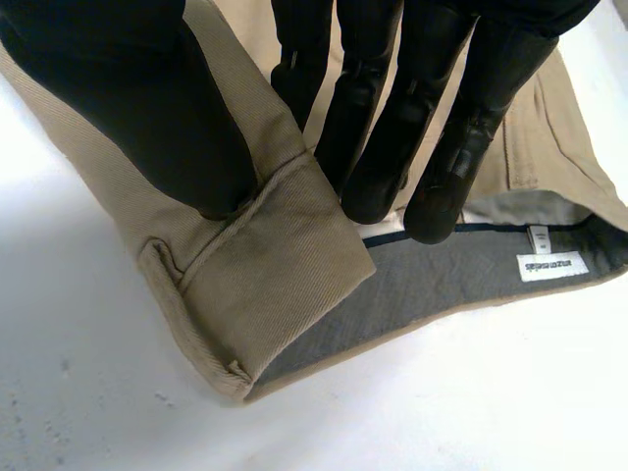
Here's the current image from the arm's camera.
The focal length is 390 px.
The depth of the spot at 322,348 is sixteen centimetres.
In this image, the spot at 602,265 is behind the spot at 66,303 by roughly fifteen centimetres.
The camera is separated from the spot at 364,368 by seventeen centimetres.
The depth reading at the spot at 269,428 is fourteen centimetres.
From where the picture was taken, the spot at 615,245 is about twenty-eight centimetres away.
